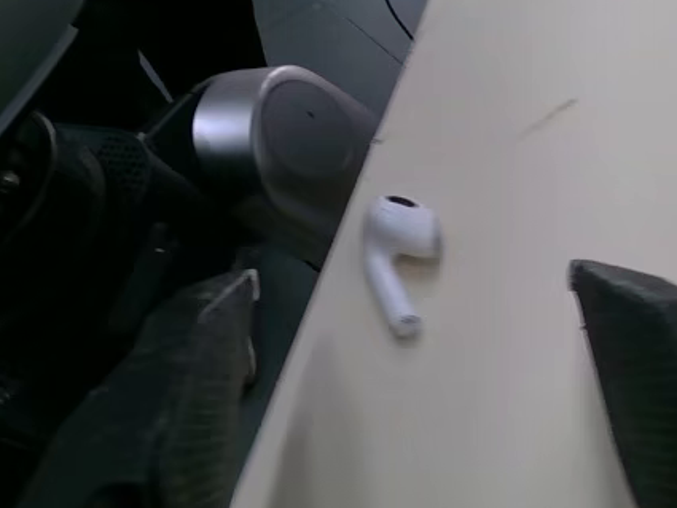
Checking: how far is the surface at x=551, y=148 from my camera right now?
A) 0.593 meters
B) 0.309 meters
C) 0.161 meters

C) 0.161 meters

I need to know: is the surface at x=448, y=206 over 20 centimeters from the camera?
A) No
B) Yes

A) No

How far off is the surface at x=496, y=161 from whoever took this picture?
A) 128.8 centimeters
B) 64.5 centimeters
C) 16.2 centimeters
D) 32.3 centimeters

C) 16.2 centimeters

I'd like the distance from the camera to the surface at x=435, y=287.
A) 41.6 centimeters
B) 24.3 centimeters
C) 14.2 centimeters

C) 14.2 centimeters

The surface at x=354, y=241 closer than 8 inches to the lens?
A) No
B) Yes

B) Yes

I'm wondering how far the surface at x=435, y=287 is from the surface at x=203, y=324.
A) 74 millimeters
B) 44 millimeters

A) 74 millimeters

